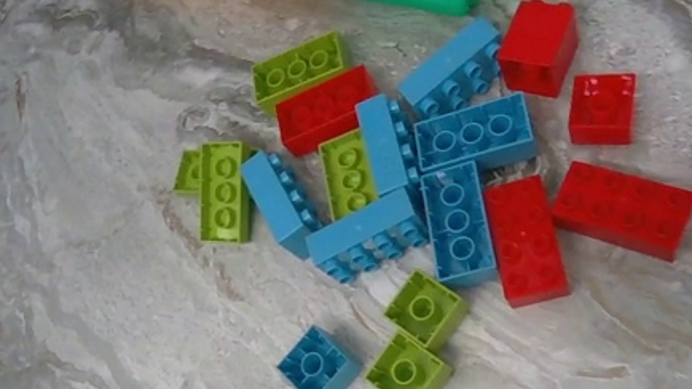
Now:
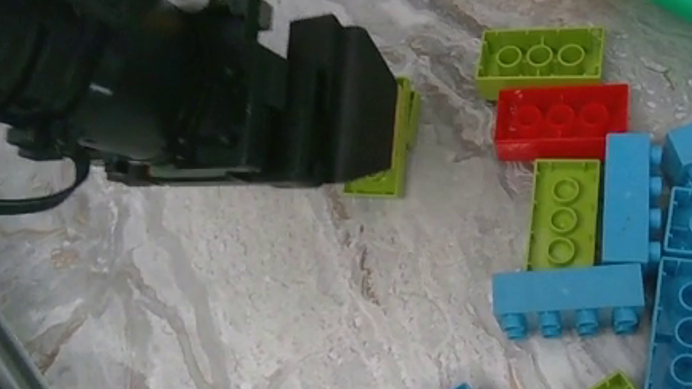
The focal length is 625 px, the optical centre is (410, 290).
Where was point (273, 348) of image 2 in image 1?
[176, 367]
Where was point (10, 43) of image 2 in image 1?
moved
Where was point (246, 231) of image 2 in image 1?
[128, 288]
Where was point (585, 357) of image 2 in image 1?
[402, 274]
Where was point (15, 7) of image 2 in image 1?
moved
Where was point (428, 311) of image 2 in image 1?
[281, 290]
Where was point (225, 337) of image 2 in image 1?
[137, 375]
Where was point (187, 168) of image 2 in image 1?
moved
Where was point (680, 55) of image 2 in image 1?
[403, 29]
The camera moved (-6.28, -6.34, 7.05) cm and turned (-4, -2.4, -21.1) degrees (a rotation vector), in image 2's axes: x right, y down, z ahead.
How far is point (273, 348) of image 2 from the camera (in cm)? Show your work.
In image 1: (176, 367)
Lens distortion: small
Corrected for the turn = (176, 367) rotated by (4, 2.4, 21.1) degrees = (201, 240)
Shift in y = 240 − 348 = -108 px
Pixels from centre = 240 − 290 = -50 px
Depth = (focal length × move down − pixels from centre × move ahead) / shift = (625 × (-6.34) − (-50) × 7.05) / (-108) = (-3962.5 − (-352.5)) / (-108) = -3610 / (-108) = 33.4 cm
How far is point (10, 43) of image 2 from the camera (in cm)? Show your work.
In image 1: it moved, so can't triangulate
Depth by eye ≈ 16.3 cm
